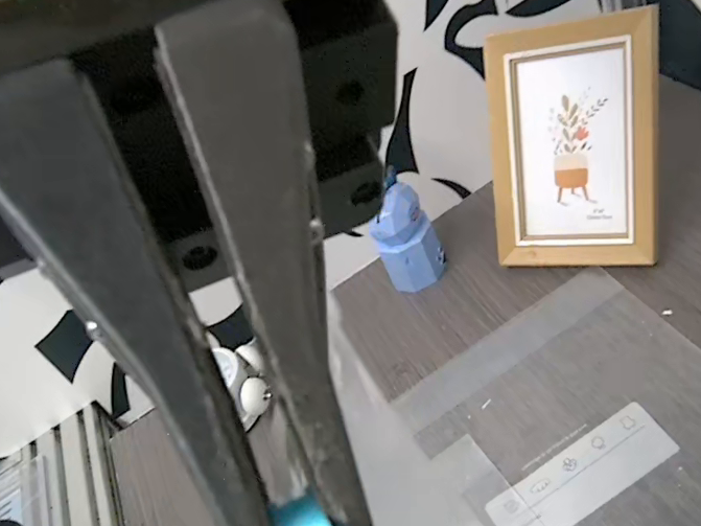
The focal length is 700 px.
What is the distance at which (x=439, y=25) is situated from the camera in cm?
76.5

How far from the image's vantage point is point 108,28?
0.371ft

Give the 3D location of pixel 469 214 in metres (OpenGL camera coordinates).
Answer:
(0.129, 0.044, -0.755)

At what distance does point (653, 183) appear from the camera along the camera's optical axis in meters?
0.579

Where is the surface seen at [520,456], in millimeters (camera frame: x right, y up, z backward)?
(133, -142, -525)

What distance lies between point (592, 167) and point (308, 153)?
54.5 cm

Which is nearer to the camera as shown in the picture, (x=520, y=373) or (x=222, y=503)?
(x=222, y=503)

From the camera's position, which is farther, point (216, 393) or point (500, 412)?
point (500, 412)

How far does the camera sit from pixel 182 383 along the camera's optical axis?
103mm

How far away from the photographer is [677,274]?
0.586 m

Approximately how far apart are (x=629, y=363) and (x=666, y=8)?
0.418 metres

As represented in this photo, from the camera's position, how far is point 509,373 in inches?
23.04

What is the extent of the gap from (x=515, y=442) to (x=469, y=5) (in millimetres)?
447

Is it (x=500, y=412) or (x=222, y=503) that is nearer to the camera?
(x=222, y=503)

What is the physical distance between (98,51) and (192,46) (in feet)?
0.045

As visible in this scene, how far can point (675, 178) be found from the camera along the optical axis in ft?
2.190

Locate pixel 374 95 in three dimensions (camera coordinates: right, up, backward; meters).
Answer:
(0.006, 0.033, -0.158)

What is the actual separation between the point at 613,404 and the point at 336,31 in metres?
0.456

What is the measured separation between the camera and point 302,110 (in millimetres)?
115

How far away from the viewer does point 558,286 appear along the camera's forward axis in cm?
63.1

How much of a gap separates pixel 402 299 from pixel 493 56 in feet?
0.747
